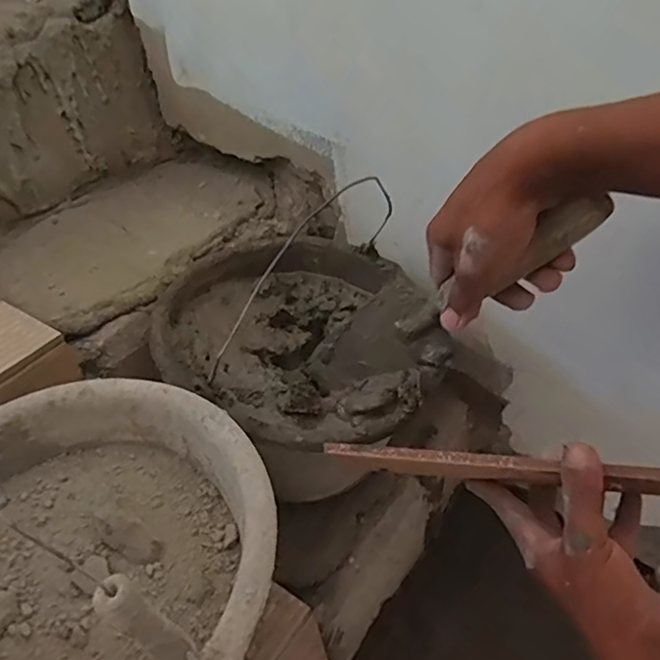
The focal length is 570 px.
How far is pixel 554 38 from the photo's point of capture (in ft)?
1.465

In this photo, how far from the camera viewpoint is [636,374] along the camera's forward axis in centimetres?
58.8

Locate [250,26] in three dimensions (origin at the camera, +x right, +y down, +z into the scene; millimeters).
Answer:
(-85, -323, 609)

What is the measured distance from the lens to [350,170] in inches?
25.27

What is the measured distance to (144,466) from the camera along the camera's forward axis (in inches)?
18.17

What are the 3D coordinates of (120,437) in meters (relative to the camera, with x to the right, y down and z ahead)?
(-0.175, 0.090, 0.476)

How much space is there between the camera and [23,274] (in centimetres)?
62.7

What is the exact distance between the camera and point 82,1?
72.0 centimetres

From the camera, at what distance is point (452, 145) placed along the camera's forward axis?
1.888 ft

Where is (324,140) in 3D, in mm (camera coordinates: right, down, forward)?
(-6, -212, 639)

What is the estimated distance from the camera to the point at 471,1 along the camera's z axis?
1.538 feet

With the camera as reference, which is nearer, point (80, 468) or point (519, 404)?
point (80, 468)

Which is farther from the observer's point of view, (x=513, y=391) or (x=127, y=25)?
(x=127, y=25)

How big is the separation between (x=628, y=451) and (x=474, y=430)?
0.210m

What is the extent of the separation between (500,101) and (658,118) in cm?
25.4

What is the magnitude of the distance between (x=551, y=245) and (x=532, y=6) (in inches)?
7.99

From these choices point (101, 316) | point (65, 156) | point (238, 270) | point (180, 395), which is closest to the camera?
point (180, 395)

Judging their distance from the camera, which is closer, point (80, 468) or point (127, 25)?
point (80, 468)

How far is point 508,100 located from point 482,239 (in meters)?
0.225

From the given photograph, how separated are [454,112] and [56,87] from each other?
0.484 m

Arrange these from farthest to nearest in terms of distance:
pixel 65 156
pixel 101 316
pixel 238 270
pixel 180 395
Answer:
pixel 65 156 > pixel 238 270 > pixel 101 316 > pixel 180 395

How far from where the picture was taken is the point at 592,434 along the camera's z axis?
0.649 m

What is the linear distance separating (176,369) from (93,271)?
0.605 feet
